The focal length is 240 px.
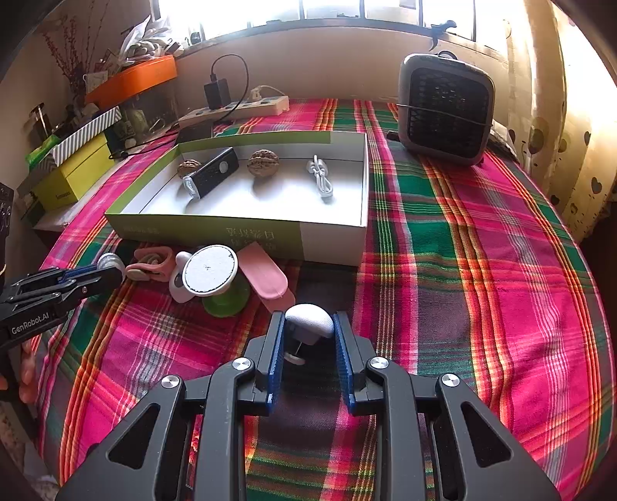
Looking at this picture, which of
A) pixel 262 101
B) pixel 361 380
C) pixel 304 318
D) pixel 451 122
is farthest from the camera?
pixel 262 101

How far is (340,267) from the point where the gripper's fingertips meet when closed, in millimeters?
45

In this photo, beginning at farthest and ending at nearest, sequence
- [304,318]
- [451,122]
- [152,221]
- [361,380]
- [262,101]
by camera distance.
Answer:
[262,101] > [451,122] > [152,221] > [304,318] > [361,380]

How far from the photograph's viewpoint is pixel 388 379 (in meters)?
0.067

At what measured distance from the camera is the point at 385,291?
0.140 m

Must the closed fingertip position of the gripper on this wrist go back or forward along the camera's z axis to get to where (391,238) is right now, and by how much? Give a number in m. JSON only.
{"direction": "forward", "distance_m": 0.039}

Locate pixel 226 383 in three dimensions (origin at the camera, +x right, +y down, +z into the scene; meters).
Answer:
(-0.025, 0.039, 0.064)

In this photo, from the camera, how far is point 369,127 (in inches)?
12.84

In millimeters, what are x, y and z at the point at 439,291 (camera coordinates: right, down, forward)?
(86, 21, 136)

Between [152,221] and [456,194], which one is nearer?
[152,221]

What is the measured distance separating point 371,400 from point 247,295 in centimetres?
10.0

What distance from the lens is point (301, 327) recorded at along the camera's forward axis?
0.110 meters

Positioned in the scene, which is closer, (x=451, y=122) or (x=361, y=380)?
(x=361, y=380)

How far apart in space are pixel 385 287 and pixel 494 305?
0.083 m

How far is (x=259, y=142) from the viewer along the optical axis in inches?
9.67

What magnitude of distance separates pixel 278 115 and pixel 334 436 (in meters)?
0.481

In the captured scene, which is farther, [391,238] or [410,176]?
[410,176]

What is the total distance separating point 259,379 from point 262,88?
1.872 ft

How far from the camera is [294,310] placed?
0.113 meters

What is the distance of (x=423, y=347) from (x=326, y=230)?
87 mm

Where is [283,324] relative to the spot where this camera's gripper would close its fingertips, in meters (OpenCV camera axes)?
(-0.012, -0.006, -0.024)

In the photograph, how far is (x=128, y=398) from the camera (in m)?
0.100

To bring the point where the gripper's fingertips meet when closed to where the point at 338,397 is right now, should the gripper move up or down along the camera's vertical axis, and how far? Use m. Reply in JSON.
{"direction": "down", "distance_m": 0.033}

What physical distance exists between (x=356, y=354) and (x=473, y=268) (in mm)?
126

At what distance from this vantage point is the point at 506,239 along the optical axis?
15.9cm

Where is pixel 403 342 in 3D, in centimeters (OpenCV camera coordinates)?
(5.4, 4.7, 11.9)

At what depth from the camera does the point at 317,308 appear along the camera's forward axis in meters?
0.115
